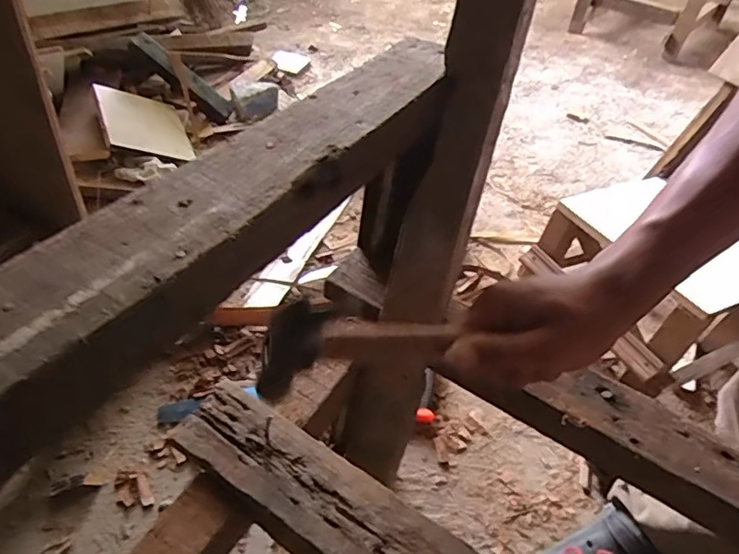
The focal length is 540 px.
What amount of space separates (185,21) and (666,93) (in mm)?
1741

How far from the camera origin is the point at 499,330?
1.131 feet

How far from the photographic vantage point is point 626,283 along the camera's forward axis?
1.144 feet

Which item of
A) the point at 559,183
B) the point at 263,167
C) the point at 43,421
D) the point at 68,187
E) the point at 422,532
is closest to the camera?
the point at 43,421

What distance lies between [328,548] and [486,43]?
0.34 m

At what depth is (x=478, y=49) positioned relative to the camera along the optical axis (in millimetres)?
368

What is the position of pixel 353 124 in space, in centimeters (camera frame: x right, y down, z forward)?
(-1.0, -9.0, 31.9)

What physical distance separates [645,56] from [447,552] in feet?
8.08

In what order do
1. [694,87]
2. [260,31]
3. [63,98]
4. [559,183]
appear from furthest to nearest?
[694,87], [260,31], [559,183], [63,98]

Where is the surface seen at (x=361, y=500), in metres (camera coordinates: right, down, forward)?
(-0.006, 0.144, 0.349)

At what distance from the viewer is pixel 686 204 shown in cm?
34.7

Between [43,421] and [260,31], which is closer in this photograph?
[43,421]

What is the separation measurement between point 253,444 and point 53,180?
747mm

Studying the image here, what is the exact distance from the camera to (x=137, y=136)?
1.18 meters

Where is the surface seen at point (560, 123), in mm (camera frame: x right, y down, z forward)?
(607, -488, 1763)

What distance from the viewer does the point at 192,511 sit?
33.4cm

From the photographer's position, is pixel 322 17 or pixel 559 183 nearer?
pixel 559 183

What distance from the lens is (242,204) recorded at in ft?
0.82

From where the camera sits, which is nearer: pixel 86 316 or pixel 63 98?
pixel 86 316

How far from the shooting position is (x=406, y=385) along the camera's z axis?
17.56 inches

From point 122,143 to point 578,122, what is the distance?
4.505ft

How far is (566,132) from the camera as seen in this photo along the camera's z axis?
172.3 cm

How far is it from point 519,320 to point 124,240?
23.8 cm
